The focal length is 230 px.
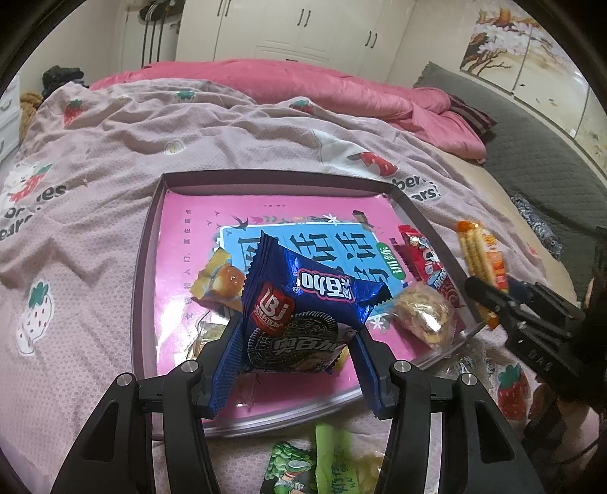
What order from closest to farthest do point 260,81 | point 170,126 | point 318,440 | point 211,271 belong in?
1. point 318,440
2. point 211,271
3. point 170,126
4. point 260,81

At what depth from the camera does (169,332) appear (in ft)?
0.443

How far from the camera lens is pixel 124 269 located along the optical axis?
0.152m

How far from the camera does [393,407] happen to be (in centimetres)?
6.1

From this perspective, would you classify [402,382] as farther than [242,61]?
No

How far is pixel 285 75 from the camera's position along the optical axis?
1.737 feet

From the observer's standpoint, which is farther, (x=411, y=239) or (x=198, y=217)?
(x=411, y=239)

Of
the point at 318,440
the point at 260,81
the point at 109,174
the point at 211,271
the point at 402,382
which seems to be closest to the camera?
the point at 402,382

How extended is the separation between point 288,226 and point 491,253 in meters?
0.196

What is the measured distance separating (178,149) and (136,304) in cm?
25.1

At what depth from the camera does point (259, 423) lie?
0.354ft

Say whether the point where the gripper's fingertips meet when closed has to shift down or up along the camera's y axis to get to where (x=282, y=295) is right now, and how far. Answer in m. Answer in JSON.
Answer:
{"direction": "up", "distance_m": 0.022}

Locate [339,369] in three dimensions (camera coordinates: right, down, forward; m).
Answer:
(0.029, 0.077, 0.150)

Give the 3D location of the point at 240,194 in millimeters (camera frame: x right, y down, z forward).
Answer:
(-63, -72, 244)

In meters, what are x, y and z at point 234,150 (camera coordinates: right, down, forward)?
(-0.088, -0.149, 0.287)

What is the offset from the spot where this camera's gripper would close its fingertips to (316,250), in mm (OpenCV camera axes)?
(17, -44, 88)

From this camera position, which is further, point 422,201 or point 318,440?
point 422,201

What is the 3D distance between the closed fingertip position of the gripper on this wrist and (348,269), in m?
0.099

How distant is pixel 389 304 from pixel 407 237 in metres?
0.086

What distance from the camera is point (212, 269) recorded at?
15.6cm

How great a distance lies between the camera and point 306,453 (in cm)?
10.6

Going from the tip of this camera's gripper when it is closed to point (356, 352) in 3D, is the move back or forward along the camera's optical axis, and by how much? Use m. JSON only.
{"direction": "back", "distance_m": 0.035}

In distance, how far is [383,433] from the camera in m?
0.126

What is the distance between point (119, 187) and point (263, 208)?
171mm

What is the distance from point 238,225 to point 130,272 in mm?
109

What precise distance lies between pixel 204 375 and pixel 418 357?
0.555 feet

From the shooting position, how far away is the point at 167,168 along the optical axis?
0.788 ft
